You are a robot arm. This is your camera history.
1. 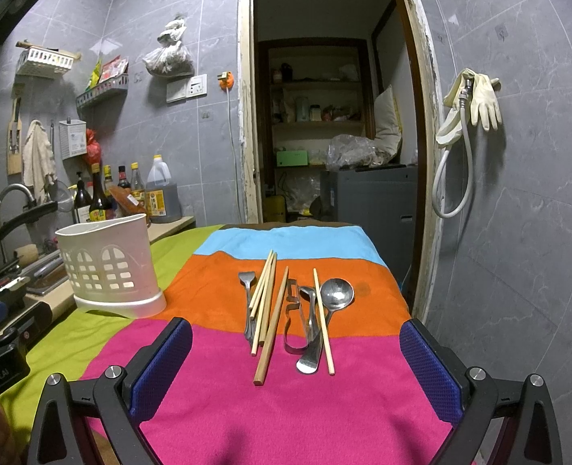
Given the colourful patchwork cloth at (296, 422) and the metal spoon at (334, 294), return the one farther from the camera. the metal spoon
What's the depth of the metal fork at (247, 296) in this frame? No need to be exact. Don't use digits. thirty-two centimetres
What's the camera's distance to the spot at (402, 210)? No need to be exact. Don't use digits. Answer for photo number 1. one hundred twenty-three centimetres
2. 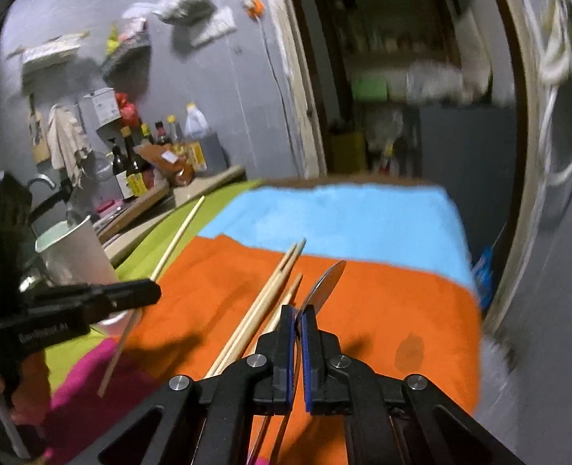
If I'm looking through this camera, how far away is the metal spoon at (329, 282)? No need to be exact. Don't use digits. thirteen centimetres
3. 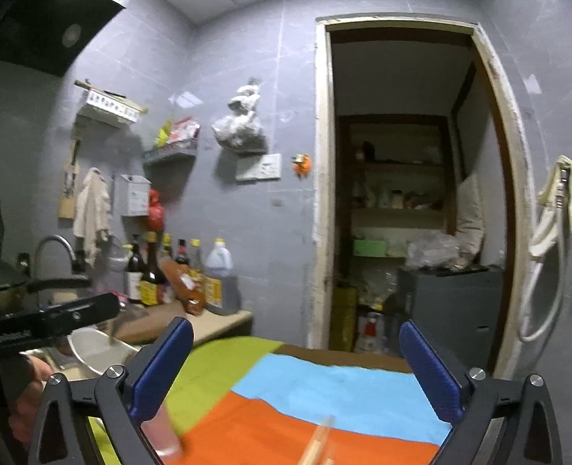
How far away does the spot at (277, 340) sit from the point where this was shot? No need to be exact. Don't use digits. eighty centimetres
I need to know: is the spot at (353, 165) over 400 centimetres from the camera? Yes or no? no
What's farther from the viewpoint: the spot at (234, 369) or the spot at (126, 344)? the spot at (234, 369)
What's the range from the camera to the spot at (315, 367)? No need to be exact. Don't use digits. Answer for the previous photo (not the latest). seven centimetres
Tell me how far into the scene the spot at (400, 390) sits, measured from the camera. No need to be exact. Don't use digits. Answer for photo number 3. thirty-two centimetres
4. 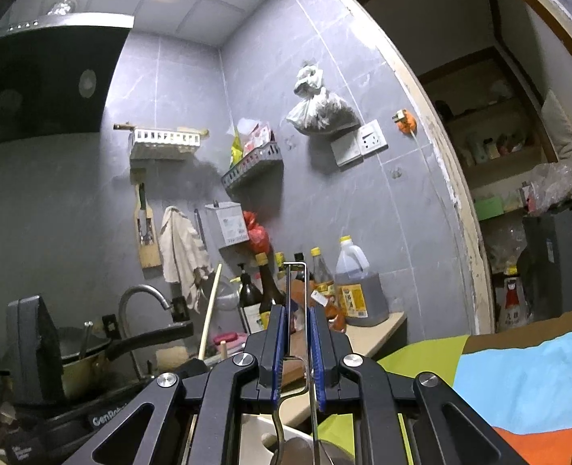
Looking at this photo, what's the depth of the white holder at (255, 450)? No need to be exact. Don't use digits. fourteen centimetres
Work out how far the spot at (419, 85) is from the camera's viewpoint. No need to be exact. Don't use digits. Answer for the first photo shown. seventy-eight centimetres
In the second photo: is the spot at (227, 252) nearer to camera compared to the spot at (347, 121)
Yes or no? yes
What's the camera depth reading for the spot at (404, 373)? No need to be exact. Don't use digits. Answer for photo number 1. seventeen centimetres
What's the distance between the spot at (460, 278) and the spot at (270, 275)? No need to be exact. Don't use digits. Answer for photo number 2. nineteen centimetres
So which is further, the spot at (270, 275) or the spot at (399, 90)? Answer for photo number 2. the spot at (399, 90)
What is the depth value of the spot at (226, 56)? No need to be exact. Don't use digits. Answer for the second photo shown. sixty-two centimetres
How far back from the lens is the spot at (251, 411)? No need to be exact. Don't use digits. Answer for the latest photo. six centimetres
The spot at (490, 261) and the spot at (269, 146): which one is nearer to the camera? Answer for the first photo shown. the spot at (490, 261)
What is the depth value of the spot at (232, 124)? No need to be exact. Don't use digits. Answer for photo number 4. one hundred eleven centimetres
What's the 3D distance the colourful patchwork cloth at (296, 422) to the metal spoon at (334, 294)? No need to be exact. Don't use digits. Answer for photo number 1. eighteen centimetres
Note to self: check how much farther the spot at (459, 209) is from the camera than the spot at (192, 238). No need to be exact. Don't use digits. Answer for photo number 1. seventeen centimetres
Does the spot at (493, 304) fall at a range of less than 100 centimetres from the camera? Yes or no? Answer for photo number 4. yes
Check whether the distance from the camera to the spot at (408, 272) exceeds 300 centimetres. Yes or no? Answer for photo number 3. no
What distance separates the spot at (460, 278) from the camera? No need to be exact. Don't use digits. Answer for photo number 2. nineteen centimetres
